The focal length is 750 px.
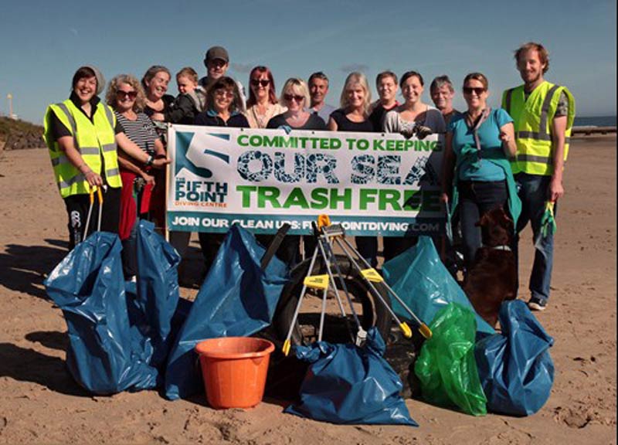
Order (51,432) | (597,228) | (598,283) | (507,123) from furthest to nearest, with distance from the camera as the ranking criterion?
(597,228)
(598,283)
(507,123)
(51,432)

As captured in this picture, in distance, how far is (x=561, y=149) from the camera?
19.9 feet

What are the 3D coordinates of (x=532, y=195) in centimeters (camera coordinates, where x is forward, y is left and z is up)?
(623, -186, 22)

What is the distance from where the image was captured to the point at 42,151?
32344mm

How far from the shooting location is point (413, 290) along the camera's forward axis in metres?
5.01

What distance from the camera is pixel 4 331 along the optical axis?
18.6ft

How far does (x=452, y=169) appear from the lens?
666 cm

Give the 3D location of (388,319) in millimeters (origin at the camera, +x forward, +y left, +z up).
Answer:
(4613, -492, -596)

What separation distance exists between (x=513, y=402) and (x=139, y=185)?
3905 millimetres

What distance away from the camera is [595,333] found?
19.3ft

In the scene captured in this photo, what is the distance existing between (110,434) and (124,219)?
9.54ft

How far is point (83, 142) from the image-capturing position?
19.6ft

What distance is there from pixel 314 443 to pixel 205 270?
416cm

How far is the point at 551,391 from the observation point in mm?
4613

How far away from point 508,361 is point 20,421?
2695 mm

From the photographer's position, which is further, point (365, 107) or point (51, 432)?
point (365, 107)

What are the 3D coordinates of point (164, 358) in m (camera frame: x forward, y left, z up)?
(4.59, 0.88, -0.83)

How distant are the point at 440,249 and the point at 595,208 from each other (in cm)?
758

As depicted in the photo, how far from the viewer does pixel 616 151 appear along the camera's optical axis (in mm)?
1160

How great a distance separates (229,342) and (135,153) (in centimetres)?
269

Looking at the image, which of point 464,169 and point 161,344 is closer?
point 161,344

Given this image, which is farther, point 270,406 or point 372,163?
point 372,163

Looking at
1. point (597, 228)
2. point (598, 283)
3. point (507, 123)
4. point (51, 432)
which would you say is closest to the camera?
point (51, 432)
